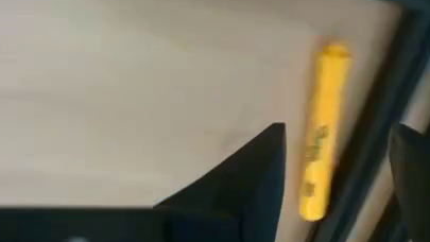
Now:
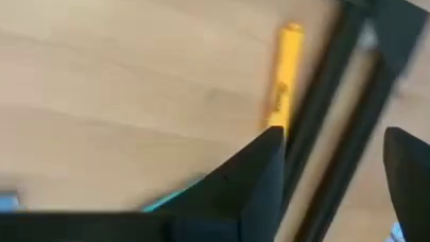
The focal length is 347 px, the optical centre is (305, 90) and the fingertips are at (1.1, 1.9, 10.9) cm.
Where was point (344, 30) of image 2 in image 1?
[406, 46]
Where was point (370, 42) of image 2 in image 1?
out of view
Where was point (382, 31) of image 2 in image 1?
out of view
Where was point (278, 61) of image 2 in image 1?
[315, 94]
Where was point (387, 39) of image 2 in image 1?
out of view
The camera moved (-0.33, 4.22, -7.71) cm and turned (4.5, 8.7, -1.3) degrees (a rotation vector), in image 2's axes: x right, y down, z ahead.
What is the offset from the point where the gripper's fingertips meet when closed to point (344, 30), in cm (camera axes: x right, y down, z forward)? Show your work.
Same point in image 1: (406, 46)
Lens distortion: small
Corrected for the turn = (406, 46) rotated by (-4.5, -8.7, 1.3) degrees = (351, 76)
Disparity in y = 76 − 30 = 46 px
Pixels from centre = 76 − 90 = -14 px
Depth = (focal length × move down − pixels from centre × move ahead) ÷ disparity = (347 × 4.22 − (-14) × (-7.71)) ÷ 46 = (1464.34 − 107.94) ÷ 46 = 1356.4 ÷ 46 = 29.5 cm
Right of the camera = (x − centre x) × depth ÷ focal length = (344 − 305) × 29.5 ÷ 347 = 3.3 cm
Down from the camera = (y − centre y) × depth ÷ focal length = (30 − 90) × 29.5 ÷ 347 = -5.1 cm
Offset = (right, down, depth) − fingertips = (3.3, -5.1, 29.5) − (1.1, 1.9, 10.9) = (2.2, -7.0, 18.6) cm
Would the fingertips close on that exact spot? no
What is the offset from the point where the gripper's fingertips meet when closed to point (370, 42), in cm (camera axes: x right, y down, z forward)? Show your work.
Same point in image 1: out of view, so can't triangulate
Estimated depth ≈ 30.1 cm
Right of the camera = (x − centre x) × depth ÷ focal length = (370 − 305) × 30.1 ÷ 347 = 5.6 cm
Down from the camera = (y − centre y) × depth ÷ focal length = (42 − 90) × 30.1 ÷ 347 = -4.2 cm
Offset = (right, down, depth) − fingertips = (5.6, -4.2, 30.1) − (1.1, 1.9, 10.9) = (4.5, -6.1, 19.2) cm
Would the fingertips close on that exact spot? no
